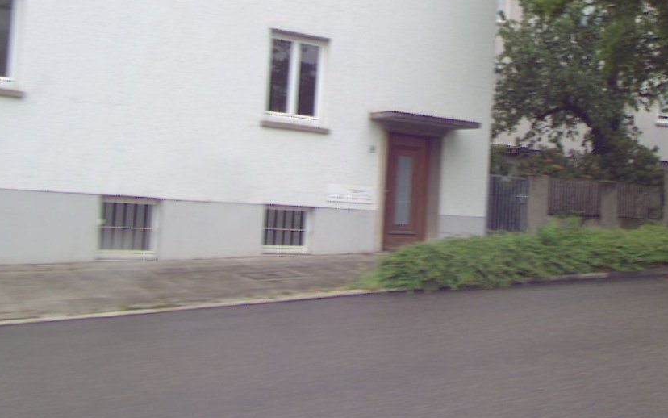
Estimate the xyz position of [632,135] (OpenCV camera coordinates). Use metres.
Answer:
(8.76, -2.09, 23.13)

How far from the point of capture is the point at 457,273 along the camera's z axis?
10.8 meters

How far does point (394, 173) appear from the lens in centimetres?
1496

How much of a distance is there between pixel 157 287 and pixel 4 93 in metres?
3.84

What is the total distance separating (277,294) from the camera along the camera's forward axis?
966 cm

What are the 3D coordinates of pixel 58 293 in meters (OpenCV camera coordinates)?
(-3.12, 0.91, 9.14)

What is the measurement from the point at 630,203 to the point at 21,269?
14094mm

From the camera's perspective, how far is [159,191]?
1236 centimetres

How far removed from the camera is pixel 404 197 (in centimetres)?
1500

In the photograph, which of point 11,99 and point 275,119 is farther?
point 275,119

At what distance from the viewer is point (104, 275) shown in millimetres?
10277

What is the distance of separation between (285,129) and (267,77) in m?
2.73

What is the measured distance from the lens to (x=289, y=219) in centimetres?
1508

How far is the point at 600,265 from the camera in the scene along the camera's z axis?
1193 cm

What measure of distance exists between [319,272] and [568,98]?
12.2 meters

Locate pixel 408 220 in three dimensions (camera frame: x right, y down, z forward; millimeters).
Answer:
(1417, 205, 15022)

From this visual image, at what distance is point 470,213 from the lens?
15.6m

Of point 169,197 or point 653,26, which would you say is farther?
point 653,26

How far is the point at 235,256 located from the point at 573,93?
1259cm

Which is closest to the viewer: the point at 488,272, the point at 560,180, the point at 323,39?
the point at 488,272

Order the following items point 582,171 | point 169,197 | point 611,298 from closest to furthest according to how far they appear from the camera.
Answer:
point 611,298, point 169,197, point 582,171

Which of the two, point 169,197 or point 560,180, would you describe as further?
point 560,180

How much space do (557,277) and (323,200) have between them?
14.2 feet
